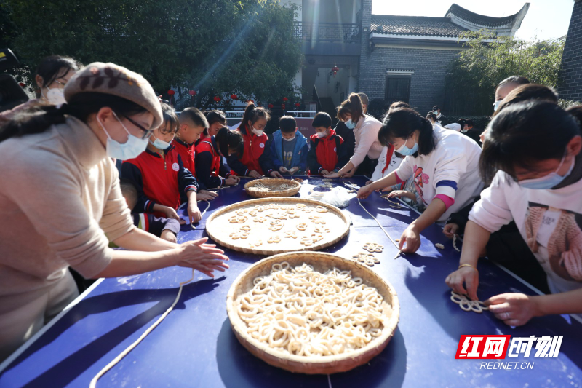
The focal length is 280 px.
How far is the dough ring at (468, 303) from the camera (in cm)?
142.5
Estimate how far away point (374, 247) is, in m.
2.013
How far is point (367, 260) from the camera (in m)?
1.852
